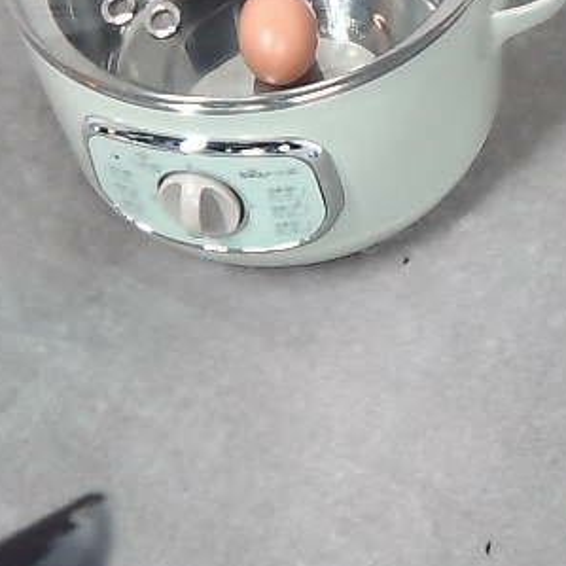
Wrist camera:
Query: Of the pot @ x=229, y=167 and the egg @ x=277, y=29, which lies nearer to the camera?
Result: the pot
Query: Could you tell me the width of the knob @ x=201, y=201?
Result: ~1.5 inches
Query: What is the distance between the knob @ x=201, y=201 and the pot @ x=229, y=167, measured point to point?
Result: ~0.9 inches
